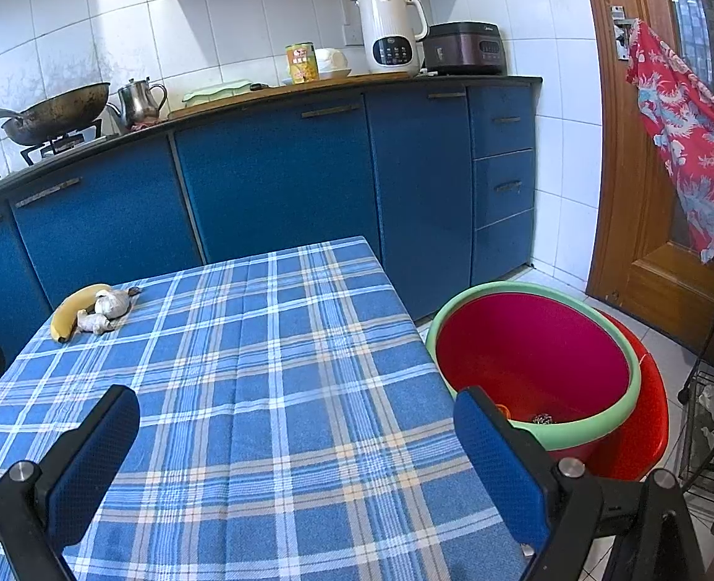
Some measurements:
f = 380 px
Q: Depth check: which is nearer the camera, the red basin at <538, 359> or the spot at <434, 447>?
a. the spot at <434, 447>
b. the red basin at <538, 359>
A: a
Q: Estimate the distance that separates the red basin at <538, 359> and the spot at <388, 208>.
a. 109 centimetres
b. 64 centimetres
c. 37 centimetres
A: b
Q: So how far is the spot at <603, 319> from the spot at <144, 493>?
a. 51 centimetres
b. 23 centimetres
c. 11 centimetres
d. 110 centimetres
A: a
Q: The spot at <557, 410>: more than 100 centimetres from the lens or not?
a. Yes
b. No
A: b
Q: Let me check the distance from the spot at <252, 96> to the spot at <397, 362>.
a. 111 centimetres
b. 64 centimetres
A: b
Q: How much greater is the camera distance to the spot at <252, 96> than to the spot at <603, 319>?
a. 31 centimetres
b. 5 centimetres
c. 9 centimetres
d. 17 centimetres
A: a
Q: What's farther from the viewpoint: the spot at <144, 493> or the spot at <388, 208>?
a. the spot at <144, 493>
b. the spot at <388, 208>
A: b
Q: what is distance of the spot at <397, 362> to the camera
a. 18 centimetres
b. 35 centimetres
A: b
